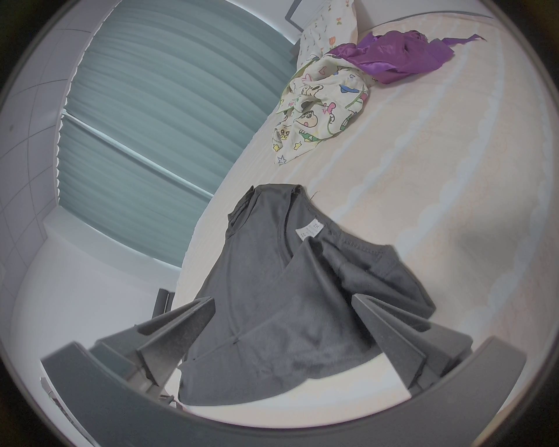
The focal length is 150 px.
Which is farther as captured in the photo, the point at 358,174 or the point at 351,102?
the point at 351,102

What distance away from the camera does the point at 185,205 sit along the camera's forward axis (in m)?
1.66

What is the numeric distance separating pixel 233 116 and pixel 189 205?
1121 mm

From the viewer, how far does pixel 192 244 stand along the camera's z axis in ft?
3.58

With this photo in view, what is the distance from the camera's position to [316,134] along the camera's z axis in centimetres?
24.4

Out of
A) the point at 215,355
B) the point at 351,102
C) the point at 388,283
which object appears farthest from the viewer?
the point at 215,355

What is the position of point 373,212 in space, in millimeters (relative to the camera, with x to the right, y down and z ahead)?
(90, -11, 130)

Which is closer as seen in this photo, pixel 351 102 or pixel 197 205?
pixel 351 102

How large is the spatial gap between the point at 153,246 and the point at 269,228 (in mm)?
2518

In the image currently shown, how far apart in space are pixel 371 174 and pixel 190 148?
168.3 cm

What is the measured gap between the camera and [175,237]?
1.91 meters

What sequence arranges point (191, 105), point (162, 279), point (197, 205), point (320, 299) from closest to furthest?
1. point (320, 299)
2. point (191, 105)
3. point (197, 205)
4. point (162, 279)

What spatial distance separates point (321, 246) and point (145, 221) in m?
2.35

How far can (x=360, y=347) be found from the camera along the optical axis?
0.08 m

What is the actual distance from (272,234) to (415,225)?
0.18 meters

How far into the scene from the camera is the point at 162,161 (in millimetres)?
1279

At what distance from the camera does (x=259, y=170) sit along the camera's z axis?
47.8 centimetres

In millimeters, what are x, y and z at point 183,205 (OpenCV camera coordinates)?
(-1177, -218, 1650)

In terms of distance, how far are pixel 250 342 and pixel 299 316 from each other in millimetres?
95

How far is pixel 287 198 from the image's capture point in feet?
0.80

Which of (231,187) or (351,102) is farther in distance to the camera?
(231,187)

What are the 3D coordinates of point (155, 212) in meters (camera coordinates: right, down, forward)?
(-1.587, -0.139, 1.590)

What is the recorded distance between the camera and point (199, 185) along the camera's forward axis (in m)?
1.56
